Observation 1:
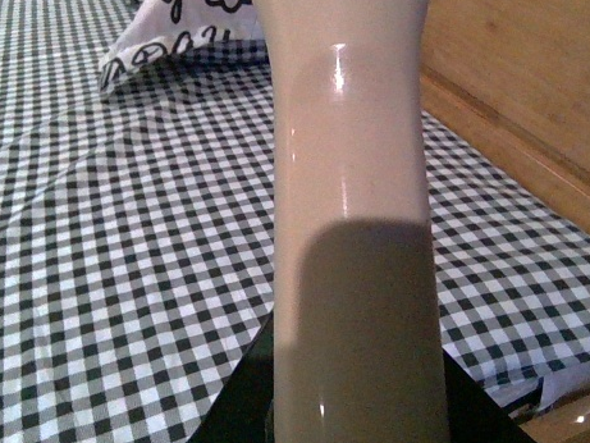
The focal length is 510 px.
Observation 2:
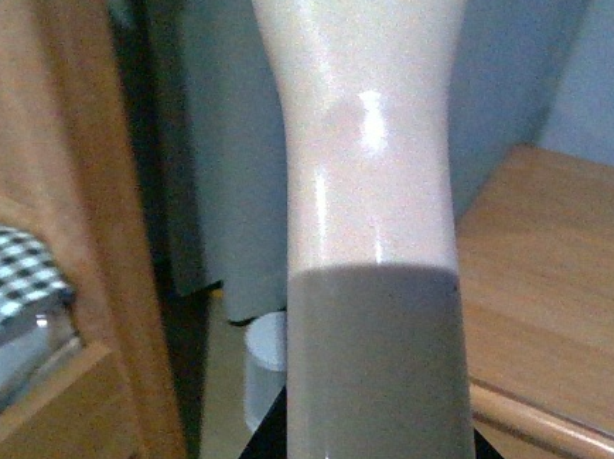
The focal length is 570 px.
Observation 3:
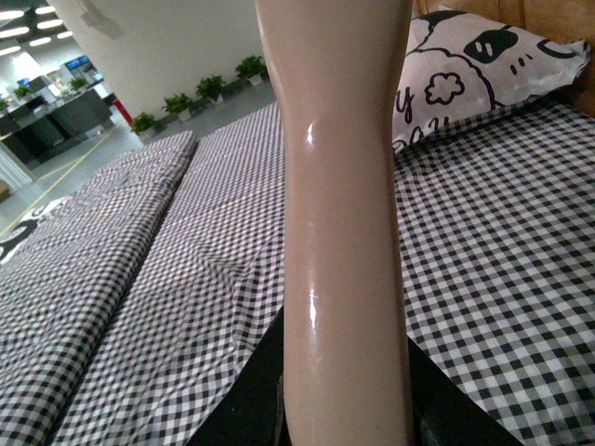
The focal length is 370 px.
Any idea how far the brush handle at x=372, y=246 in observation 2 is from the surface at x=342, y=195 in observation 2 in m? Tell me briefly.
Looks like 0.008 metres.
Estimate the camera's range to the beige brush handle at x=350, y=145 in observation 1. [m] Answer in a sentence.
The camera is 0.074 metres from the beige brush handle at x=350, y=145 in observation 1.
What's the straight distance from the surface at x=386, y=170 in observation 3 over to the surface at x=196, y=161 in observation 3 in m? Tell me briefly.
That's roughly 1.494 metres.
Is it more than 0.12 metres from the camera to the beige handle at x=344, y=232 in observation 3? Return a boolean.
False
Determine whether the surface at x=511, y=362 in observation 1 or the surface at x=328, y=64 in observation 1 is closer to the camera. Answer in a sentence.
The surface at x=328, y=64 in observation 1 is closer to the camera.
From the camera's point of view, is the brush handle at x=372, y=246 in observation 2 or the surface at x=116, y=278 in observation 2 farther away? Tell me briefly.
I think the surface at x=116, y=278 in observation 2.
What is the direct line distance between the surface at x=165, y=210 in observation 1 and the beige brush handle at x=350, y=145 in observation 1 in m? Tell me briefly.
Roughly 0.446 metres in a straight line.
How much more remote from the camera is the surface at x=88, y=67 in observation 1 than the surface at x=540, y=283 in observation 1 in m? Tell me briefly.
I'd say 0.340 metres.
